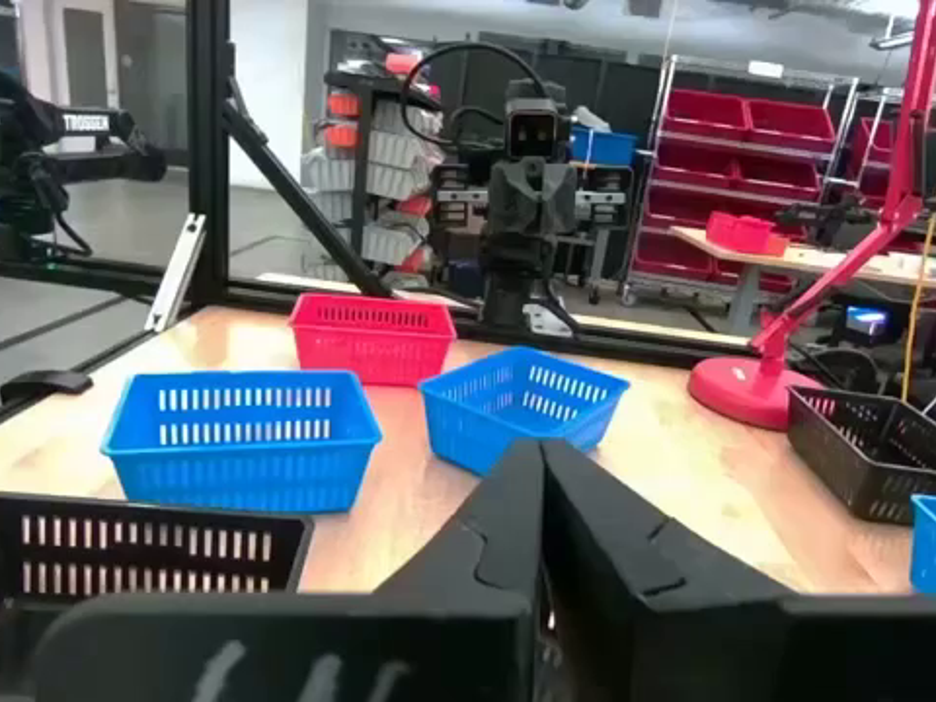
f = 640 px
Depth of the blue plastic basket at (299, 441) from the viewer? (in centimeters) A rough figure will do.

36cm

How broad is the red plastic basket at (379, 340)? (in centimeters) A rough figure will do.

13cm

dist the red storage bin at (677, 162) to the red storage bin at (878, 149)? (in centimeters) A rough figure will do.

115cm

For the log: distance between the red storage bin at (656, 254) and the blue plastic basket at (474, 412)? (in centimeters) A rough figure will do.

389cm

